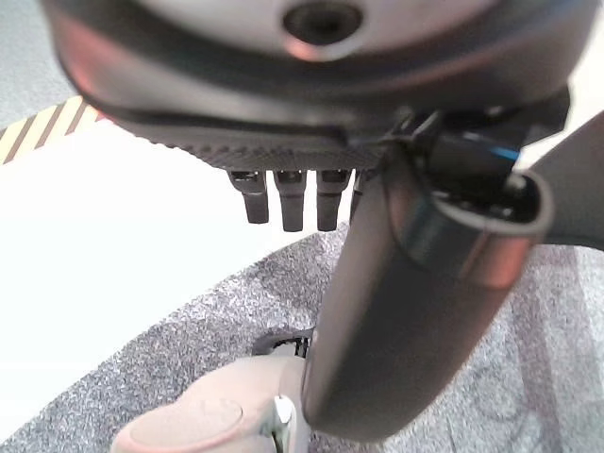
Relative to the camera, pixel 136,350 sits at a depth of 426 mm.
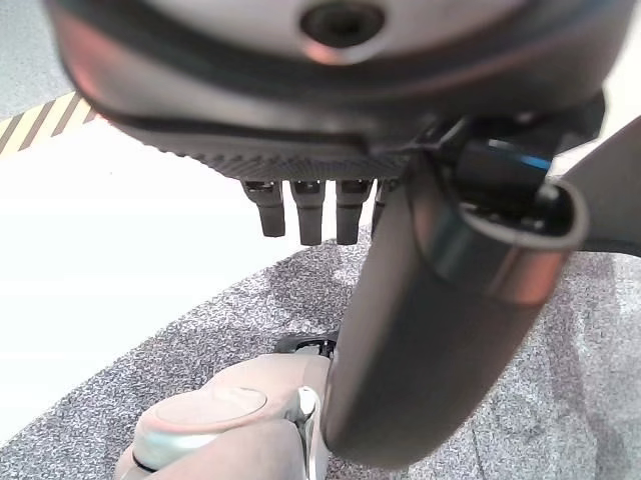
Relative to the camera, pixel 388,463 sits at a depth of 83 mm.
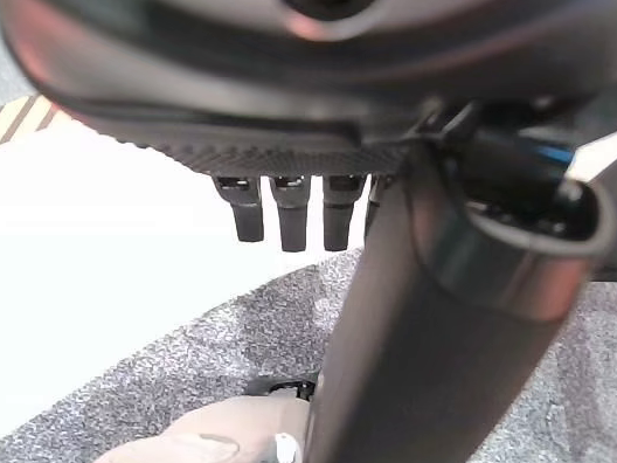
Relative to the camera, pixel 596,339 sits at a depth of 501 mm.
